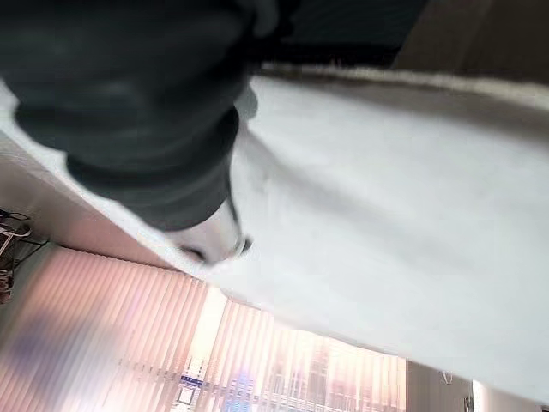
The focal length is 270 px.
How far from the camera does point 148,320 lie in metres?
1.567

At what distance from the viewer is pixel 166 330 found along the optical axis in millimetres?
1553

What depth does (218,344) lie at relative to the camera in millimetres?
1536

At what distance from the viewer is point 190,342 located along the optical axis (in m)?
1.534

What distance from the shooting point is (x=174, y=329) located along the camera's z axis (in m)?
1.557

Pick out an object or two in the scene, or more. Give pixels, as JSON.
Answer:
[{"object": "cloth", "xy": [385, 232]}]

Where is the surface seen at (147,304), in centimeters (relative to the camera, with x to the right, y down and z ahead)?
(-67.3, 50.1, 160.4)

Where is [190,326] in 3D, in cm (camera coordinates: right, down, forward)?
(-41.1, 61.8, 156.6)

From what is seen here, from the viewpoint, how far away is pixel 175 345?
152.2 cm

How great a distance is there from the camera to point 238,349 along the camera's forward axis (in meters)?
1.531

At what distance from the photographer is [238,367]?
149.2cm
